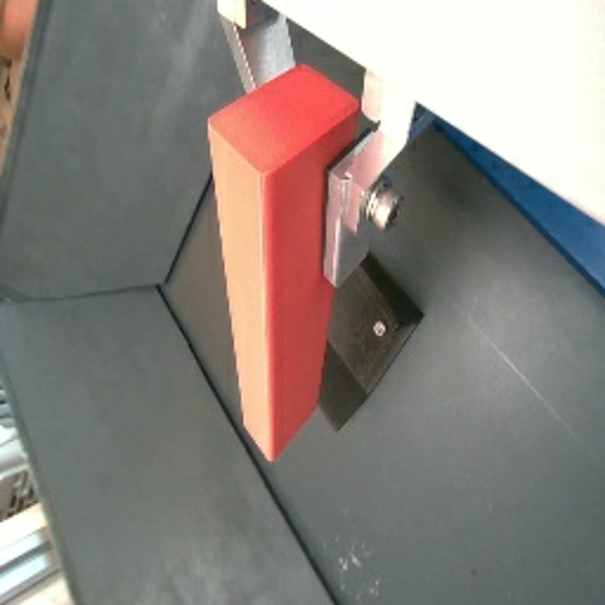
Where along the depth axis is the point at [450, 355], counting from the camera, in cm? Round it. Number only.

31

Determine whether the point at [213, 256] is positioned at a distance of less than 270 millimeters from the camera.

nope

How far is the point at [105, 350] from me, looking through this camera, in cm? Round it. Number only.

48

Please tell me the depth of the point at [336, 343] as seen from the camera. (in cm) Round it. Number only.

36

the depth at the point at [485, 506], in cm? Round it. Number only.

30

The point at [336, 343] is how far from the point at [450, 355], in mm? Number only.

105

